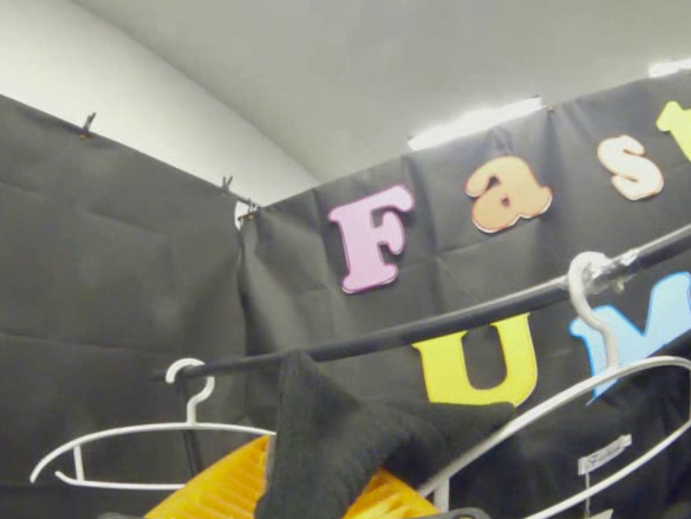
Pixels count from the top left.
**Say the depth of the black rail at <481, 311>.**
~26 cm

**How much distance separates the camera from the surface at <452, 286>?**
~98 cm

**Checking: how far is the surface at <228, 188> from my camera right now?**
~144 cm

**What's the camera's distance to the surface at <246, 104>?**
~233 cm

**distance camera the surface at <414, 45>**
~201 cm

**quick q: the surface at <513, 324> under 50 cm from the cam?**
No

**What's the 3D distance the surface at <452, 286> to the surface at <414, 45>?**
~191 cm

**Given the surface at <328, 239> and the surface at <432, 99>, return the one closer to the camera.**
The surface at <328, 239>

